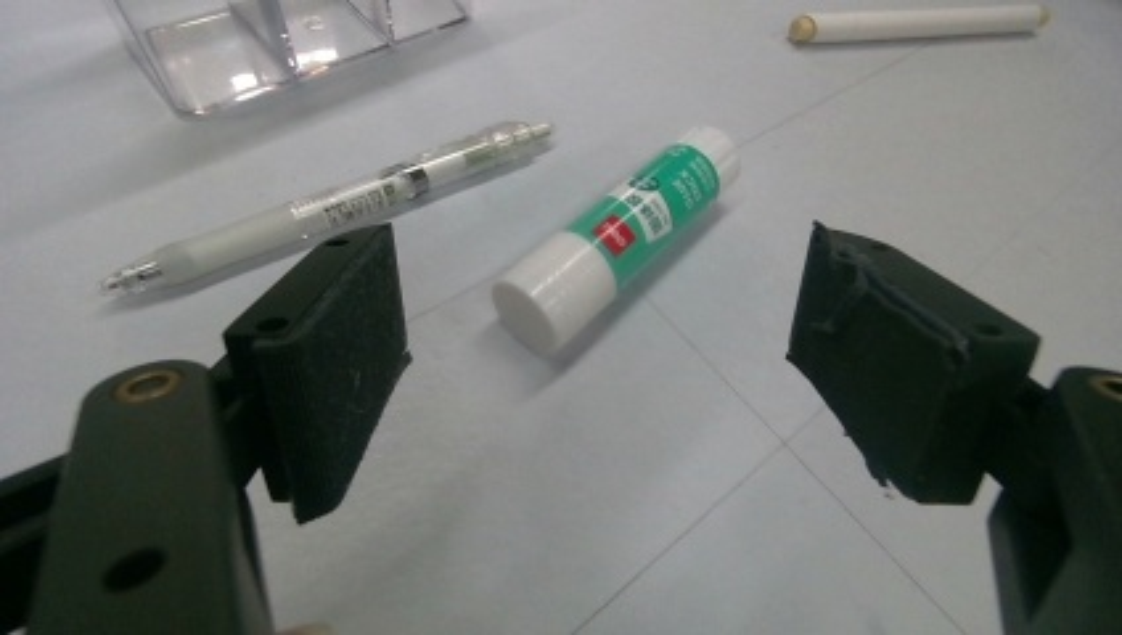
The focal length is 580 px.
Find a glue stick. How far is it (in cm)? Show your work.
Position in the image: (567, 281)
Endpoints: (593, 206), (646, 263)
Size in the image = √((646 − 593)² + (263 − 206)²) = 78 px
Real size ≈ 2.3 cm
Depth = focal length × real size / size in the image = 580 × 2.3 / 78 = 17.1 cm
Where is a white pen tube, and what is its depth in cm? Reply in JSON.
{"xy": [819, 27], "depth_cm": 26.4}
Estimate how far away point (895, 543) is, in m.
0.151
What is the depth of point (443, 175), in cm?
19.3
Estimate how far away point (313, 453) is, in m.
0.077
